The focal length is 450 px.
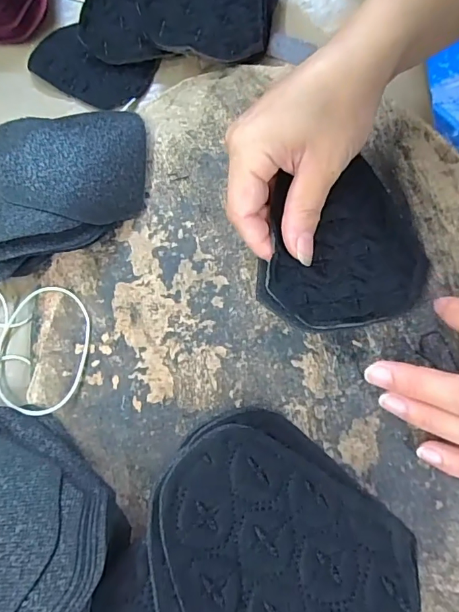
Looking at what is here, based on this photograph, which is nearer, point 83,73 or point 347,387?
point 347,387

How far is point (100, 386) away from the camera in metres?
0.256

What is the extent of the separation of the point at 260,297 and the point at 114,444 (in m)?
0.115

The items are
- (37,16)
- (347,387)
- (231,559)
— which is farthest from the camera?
(37,16)

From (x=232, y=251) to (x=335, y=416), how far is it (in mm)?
112

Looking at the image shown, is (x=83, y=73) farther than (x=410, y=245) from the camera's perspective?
Yes

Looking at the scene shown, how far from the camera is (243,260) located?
0.279 metres

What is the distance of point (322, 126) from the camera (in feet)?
0.727

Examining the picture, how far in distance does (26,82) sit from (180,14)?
13.3cm

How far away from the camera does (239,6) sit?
13.21 inches

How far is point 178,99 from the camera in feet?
1.050

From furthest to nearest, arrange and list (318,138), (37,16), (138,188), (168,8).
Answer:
1. (37,16)
2. (168,8)
3. (138,188)
4. (318,138)

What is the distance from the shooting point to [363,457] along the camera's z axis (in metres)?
0.242

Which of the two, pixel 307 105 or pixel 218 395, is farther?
pixel 218 395

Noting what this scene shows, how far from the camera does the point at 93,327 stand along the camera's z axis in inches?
10.52

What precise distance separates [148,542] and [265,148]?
0.195 metres

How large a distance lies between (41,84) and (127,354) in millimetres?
232

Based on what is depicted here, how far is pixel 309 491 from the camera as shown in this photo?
0.211 metres

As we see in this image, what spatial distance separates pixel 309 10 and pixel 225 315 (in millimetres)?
287

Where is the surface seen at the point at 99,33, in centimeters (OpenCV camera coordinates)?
(-10.5, -22.1, 34.3)

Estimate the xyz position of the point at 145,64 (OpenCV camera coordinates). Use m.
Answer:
(-0.068, -0.194, 0.343)

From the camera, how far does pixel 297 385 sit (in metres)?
0.255

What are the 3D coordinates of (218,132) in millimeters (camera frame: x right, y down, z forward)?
(-8, -124, 311)
